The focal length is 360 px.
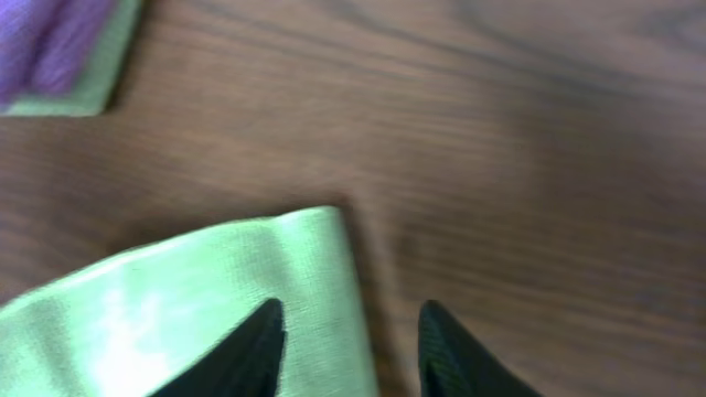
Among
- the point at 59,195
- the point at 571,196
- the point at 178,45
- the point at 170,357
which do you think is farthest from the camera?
the point at 178,45

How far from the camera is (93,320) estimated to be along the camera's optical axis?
0.519 ft

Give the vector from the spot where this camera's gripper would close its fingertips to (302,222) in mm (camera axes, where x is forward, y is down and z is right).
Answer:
(72, -23, -22)

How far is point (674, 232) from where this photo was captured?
0.549 ft

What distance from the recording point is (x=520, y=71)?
0.198m

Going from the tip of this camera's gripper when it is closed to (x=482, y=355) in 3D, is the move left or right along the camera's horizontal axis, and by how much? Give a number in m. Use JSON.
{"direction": "right", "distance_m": 0.025}

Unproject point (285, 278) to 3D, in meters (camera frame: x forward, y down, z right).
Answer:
(0.159, 0.036, -0.029)

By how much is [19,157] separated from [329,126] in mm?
185

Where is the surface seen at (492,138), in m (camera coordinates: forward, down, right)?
(0.188, -0.031, 0.075)

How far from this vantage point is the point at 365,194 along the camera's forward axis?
185 mm

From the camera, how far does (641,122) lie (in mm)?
183

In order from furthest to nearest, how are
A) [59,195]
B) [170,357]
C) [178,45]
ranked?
[178,45]
[59,195]
[170,357]

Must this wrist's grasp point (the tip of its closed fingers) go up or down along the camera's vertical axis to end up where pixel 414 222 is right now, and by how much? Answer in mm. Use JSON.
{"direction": "up", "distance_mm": 22}

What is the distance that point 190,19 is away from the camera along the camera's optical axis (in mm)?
228

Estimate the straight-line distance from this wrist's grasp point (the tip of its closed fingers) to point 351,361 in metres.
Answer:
0.075

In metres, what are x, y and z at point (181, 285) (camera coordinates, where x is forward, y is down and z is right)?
(0.159, 0.039, -0.075)

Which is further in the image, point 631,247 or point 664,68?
point 664,68

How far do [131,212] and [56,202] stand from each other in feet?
0.153

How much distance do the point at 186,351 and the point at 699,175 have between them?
255mm

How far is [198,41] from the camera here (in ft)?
0.730

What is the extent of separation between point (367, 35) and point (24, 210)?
0.220m

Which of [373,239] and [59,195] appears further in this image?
[59,195]

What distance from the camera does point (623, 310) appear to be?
160 mm

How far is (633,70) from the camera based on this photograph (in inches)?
7.57

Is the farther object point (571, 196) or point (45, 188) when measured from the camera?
point (45, 188)

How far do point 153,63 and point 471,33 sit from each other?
19.3 centimetres

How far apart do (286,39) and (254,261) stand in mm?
138
